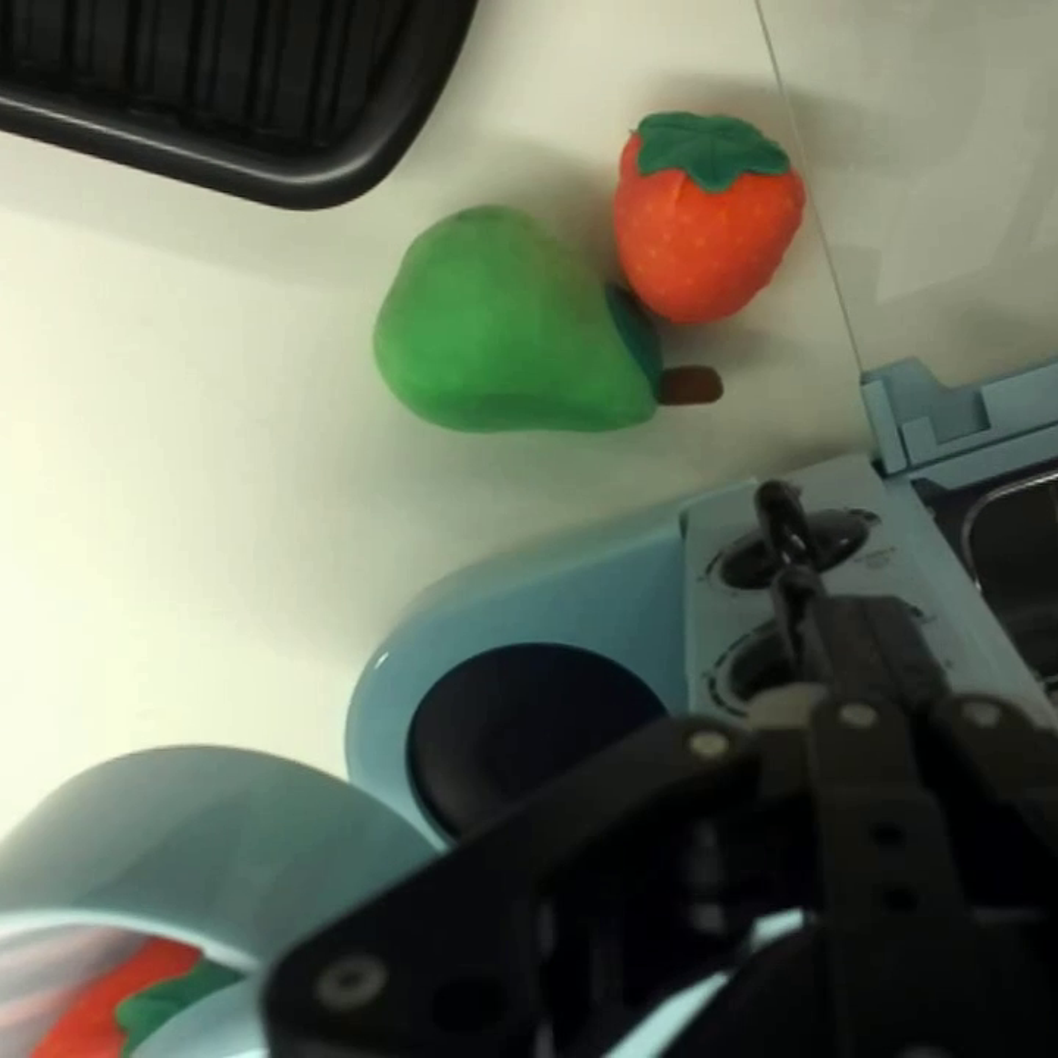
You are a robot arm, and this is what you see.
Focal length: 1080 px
the plush strawberry grasp width = 4.8 cm
the plush strawberry distance from lens = 27.4 cm
